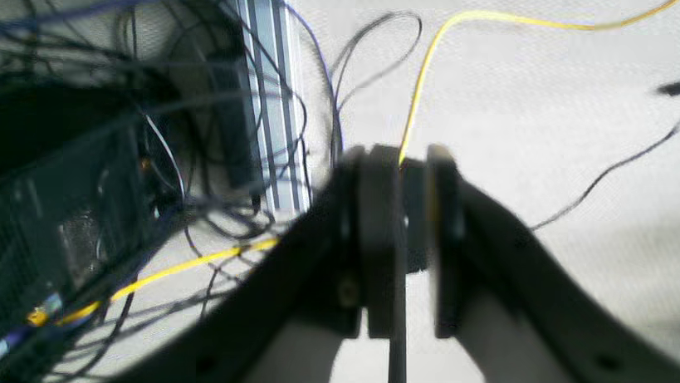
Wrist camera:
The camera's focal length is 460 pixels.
Relative to the camera, the point at 124,59 sits at a depth of 664 millimetres.
The point at 561,15 sits 570 millimetres from the camera.
Of the point at 594,348 and the point at 271,6, the one sitting further away is the point at 271,6.
Measured in 3D, the distance from the point at 124,59 to the point at 292,208 is 299 millimetres.
Between the point at 292,208 and the point at 606,325, the lens is nearest to the point at 606,325.
The depth at the point at 152,28 is 638 millimetres.
